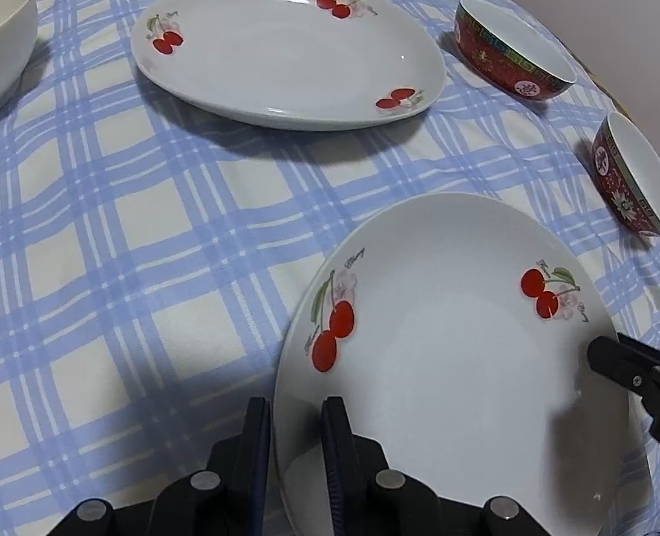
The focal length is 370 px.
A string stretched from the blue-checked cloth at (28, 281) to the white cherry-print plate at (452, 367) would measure 7.4 inches.
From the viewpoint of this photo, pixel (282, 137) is 7.2 inches away.
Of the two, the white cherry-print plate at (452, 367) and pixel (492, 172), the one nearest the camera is the white cherry-print plate at (452, 367).
